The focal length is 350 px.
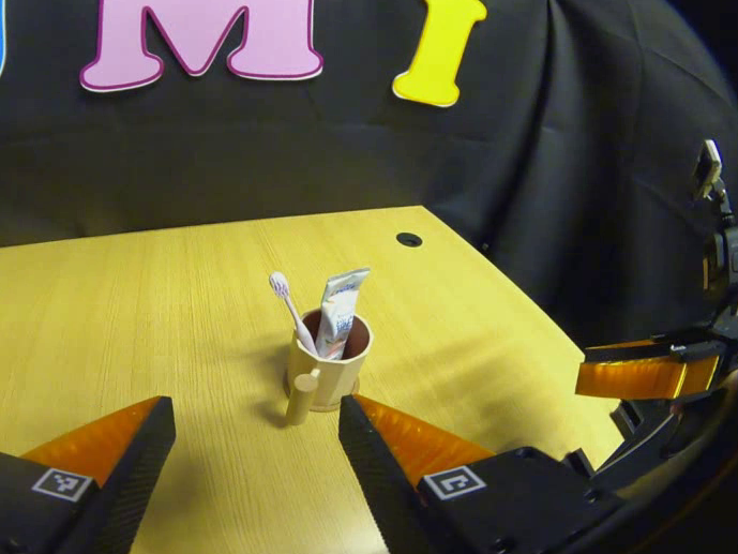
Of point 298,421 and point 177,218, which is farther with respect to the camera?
point 177,218

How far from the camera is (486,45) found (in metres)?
0.54

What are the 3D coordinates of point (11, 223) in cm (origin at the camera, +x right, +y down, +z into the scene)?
(-61.7, -9.9, 34.9)

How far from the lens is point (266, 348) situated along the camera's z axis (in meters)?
0.41

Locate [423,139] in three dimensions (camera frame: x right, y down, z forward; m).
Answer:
(0.130, -0.311, 0.658)

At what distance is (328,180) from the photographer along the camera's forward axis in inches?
25.09

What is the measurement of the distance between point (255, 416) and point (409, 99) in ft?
2.07

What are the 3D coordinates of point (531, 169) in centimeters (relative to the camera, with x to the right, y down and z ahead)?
(47.0, -30.4, 82.7)

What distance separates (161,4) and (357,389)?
623 mm

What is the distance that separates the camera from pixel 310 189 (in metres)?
0.63

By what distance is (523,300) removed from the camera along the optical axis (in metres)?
0.61

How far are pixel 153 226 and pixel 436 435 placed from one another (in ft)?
2.02

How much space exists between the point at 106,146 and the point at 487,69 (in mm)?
760

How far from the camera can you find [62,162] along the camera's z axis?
0.34 m

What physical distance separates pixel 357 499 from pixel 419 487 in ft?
0.87

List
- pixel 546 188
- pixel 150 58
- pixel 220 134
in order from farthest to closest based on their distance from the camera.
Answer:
1. pixel 546 188
2. pixel 220 134
3. pixel 150 58

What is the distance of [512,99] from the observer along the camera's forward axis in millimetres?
674

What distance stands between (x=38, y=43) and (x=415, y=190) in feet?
2.56

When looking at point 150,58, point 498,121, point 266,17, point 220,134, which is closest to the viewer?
point 150,58

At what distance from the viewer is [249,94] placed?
432 millimetres

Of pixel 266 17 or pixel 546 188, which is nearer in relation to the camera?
pixel 266 17

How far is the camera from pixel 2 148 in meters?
0.25

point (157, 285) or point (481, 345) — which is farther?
point (481, 345)
